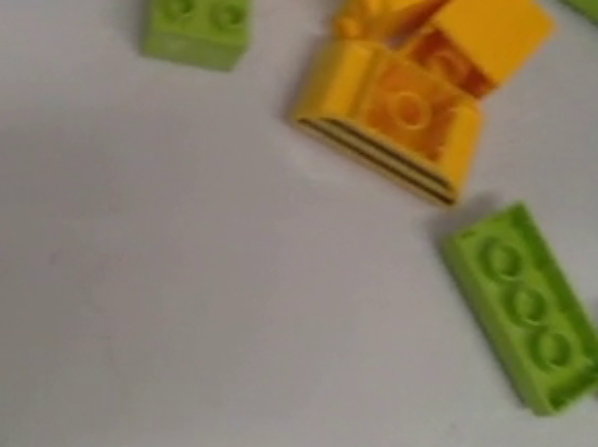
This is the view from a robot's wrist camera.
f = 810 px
(1) Would it be wrong to deny that the lime green lego located at (201, 5) is to the left of the green brick located at (545, 338), from the camera's perspective?
Solution: yes
(2) If the aim is to nudge the green brick located at (545, 338) so it ends up further from the lime green lego located at (201, 5), should the gripper contact the green brick located at (545, 338) on its right or left side from the camera's perspective?
Solution: left
(3) Treated as a south-up map, would the lime green lego located at (201, 5) lie to the south of the green brick located at (545, 338)?
Solution: yes
